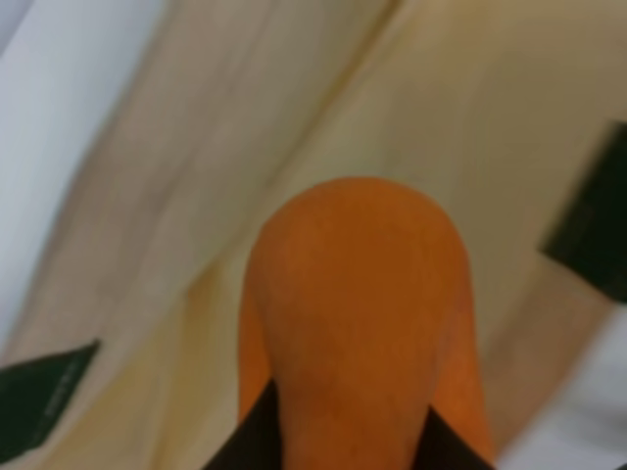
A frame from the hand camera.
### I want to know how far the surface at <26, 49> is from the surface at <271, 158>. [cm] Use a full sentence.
The segment joining the surface at <26, 49> and the surface at <271, 158> has a length of 15.6 centimeters.

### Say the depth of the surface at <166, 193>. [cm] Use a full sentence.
Along the camera's viewing axis, the surface at <166, 193> is 29.4 centimeters out.

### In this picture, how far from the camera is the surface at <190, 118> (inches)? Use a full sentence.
Measured from the camera, the surface at <190, 118> is 11.6 inches away.

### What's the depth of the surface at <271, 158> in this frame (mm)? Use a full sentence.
The z-distance from the camera to the surface at <271, 158> is 287 millimeters.

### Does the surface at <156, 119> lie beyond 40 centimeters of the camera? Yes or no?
no

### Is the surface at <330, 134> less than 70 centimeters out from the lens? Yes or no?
yes

